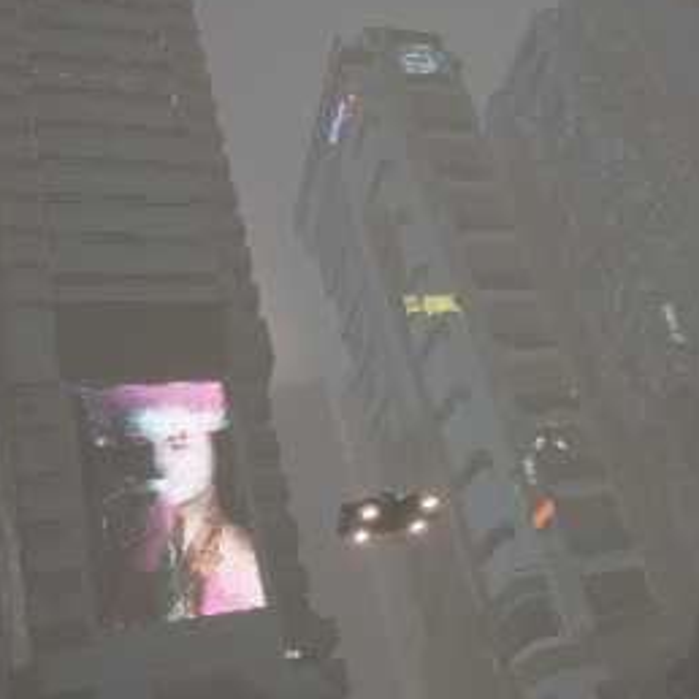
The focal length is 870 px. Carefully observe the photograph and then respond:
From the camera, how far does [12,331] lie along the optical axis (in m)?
55.4

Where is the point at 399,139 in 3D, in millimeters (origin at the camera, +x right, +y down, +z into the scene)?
(5085, -18654, 83699)

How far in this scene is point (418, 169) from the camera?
80649 mm

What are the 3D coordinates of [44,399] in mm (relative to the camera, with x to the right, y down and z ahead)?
(-17655, 3370, 53690)

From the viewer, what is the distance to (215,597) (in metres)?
64.5

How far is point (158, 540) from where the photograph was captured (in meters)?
66.1

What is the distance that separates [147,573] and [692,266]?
53542 mm

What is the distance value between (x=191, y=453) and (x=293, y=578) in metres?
21.5

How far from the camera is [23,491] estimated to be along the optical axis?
49900mm

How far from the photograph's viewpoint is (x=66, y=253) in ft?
172

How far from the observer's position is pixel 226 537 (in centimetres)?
6794

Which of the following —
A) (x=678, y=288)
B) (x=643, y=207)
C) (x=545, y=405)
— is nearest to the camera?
(x=545, y=405)

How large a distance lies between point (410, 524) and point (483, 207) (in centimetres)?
4729

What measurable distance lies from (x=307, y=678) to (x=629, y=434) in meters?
40.3

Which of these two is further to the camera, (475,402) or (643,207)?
(643,207)

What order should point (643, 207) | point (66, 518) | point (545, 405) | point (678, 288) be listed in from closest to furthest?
point (66, 518)
point (545, 405)
point (678, 288)
point (643, 207)

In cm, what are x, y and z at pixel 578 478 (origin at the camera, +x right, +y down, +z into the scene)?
(1704, 962, 6200)

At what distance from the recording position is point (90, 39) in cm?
6354

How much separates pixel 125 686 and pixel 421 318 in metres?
41.0

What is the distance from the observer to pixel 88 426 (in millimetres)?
67339

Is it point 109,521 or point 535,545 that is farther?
point 109,521

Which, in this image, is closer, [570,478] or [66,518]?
[66,518]

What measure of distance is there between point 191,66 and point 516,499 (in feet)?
141
